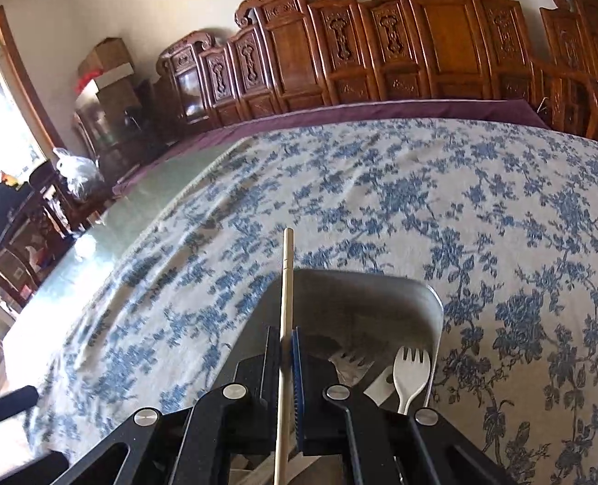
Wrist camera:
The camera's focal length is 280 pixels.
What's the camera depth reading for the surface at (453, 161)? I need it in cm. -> 35.7 cm
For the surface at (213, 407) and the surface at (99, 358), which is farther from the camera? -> the surface at (99, 358)
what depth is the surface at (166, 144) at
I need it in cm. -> 164.4 cm
